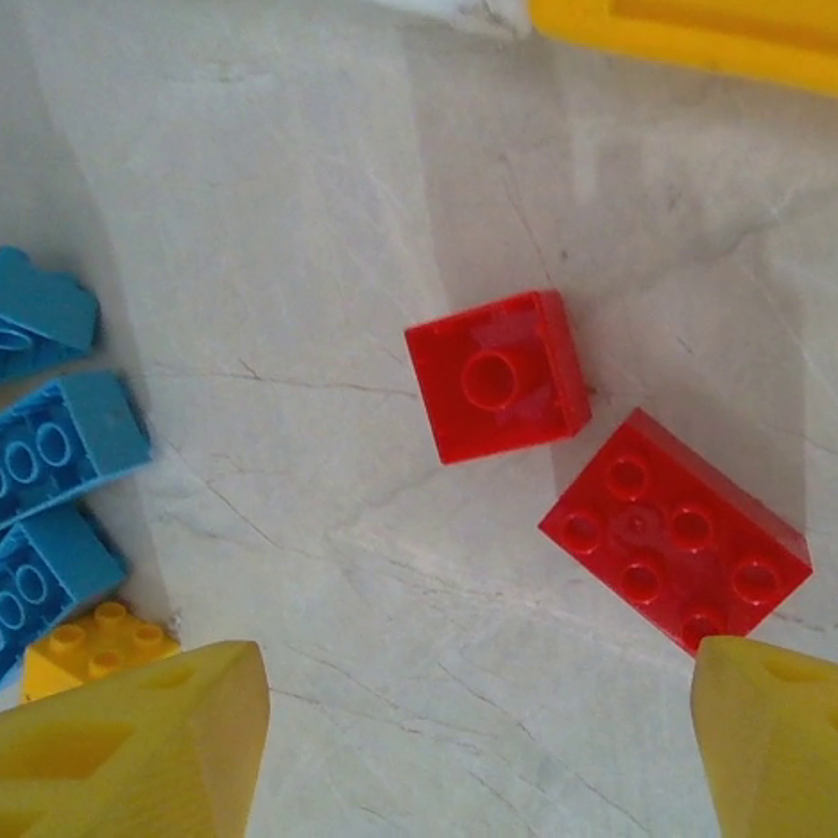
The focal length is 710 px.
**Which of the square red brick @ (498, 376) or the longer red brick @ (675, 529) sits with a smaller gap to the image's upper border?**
the square red brick

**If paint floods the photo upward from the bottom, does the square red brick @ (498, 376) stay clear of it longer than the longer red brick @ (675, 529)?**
yes

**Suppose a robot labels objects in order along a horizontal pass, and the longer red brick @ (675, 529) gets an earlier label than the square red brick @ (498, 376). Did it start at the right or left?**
right

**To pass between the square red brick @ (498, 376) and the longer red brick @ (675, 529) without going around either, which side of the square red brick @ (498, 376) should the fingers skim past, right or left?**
right

